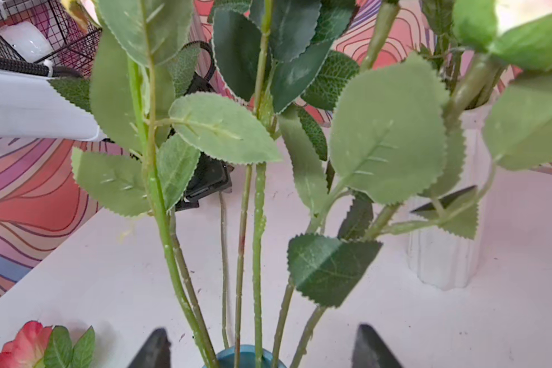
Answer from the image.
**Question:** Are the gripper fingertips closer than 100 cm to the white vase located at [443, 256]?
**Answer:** yes

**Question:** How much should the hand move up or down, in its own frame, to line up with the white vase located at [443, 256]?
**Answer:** 23.6 cm down

